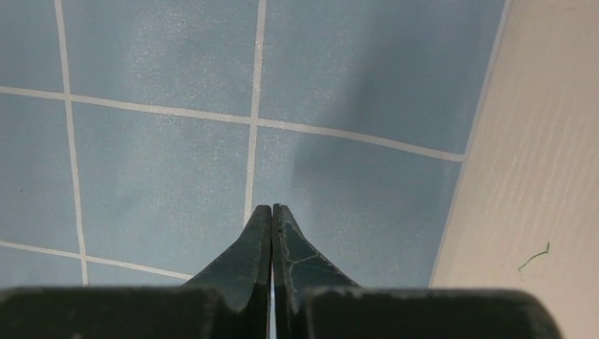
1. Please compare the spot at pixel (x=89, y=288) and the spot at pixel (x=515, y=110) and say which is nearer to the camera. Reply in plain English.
Of the spot at pixel (x=89, y=288) and the spot at pixel (x=515, y=110), the lower depth value goes to the spot at pixel (x=89, y=288).
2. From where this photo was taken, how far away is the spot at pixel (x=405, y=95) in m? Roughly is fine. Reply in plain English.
Along the camera's viewing axis, the spot at pixel (x=405, y=95) is 0.16 m out.
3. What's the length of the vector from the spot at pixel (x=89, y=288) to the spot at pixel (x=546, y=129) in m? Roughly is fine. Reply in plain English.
The distance separating the spot at pixel (x=89, y=288) and the spot at pixel (x=546, y=129) is roughly 0.17 m.
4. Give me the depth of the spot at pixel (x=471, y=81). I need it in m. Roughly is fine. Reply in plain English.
The camera is separated from the spot at pixel (x=471, y=81) by 0.15 m.
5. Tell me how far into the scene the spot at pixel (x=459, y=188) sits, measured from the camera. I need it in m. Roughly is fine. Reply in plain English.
Along the camera's viewing axis, the spot at pixel (x=459, y=188) is 0.17 m out.
